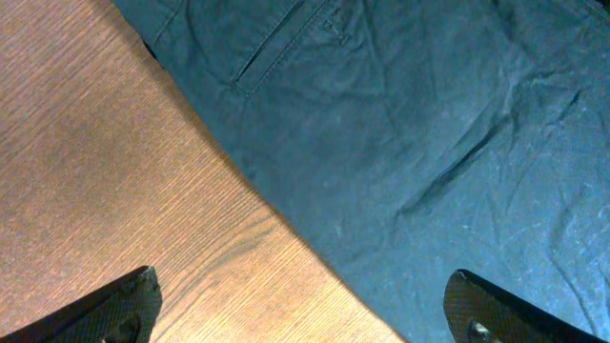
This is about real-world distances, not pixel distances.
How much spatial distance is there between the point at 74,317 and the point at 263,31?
0.199 metres

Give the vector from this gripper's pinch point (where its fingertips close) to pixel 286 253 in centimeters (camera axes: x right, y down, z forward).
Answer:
(-1.3, 3.4, 16.0)

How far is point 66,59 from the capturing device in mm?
224

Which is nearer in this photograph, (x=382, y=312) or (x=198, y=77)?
(x=198, y=77)

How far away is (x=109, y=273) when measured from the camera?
0.238m

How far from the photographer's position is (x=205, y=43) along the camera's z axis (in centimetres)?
20.8

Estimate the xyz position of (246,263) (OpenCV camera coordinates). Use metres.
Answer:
(-0.045, 0.076, 0.251)

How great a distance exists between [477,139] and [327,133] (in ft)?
0.400

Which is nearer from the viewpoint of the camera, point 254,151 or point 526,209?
point 254,151

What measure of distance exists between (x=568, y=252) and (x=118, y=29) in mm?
414

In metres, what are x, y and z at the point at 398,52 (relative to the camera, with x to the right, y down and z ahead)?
(0.072, -0.088, 0.230)

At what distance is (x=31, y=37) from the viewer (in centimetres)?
22.0

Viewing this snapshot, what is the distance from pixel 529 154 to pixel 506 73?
0.070 meters

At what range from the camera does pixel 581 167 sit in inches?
10.19

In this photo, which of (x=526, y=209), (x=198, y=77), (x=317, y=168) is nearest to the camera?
(x=198, y=77)

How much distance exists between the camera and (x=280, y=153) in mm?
227

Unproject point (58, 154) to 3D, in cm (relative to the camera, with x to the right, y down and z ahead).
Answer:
(-18.1, -1.2, 22.8)

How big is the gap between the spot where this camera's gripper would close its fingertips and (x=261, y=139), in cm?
14.4

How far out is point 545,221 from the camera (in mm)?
264

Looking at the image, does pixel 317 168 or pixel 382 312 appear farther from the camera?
pixel 382 312

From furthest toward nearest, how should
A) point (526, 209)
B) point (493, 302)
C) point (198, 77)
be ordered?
point (526, 209) > point (198, 77) > point (493, 302)

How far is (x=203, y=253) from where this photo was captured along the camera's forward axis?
246 millimetres

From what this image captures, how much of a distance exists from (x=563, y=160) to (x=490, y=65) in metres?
0.105

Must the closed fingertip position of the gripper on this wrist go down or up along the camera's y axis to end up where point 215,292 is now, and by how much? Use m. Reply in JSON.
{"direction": "down", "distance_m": 0.064}

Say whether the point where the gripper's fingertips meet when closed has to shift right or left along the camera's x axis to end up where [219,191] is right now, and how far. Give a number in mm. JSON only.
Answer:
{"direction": "left", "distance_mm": 65}

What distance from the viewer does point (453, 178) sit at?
0.814ft
